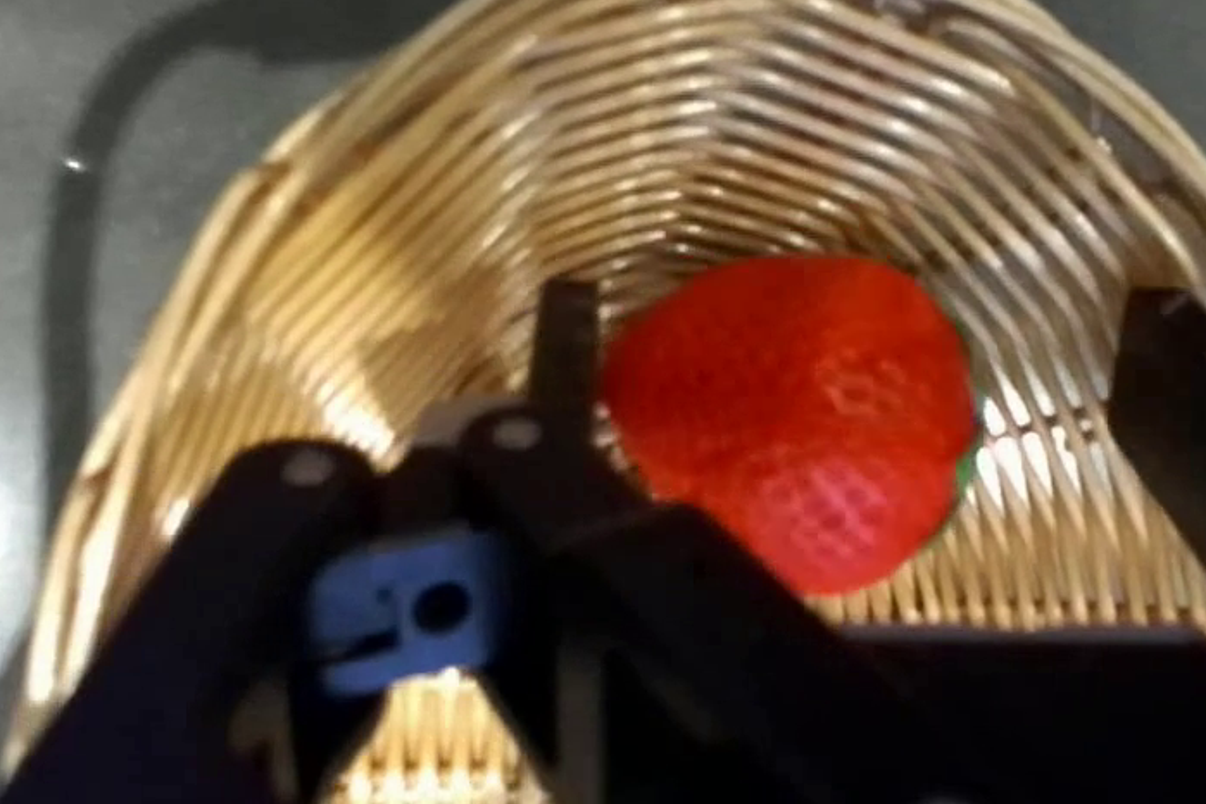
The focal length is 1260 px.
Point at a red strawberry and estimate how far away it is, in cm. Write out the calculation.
Location: (794, 408)
Endpoints: (660, 299), (954, 505)
Size in pixels = √((954 − 660)² + (505 − 299)²) = 359 px
Physical size ≈ 4.4 cm
Depth = focal length × physical size ÷ size in pixels = 1260 × 4.4 ÷ 359 = 15.4 cm
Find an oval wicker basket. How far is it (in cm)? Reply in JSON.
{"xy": [725, 97], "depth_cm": 16.7}
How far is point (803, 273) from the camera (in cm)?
16.1
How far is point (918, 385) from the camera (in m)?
0.155
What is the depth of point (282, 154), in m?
0.133
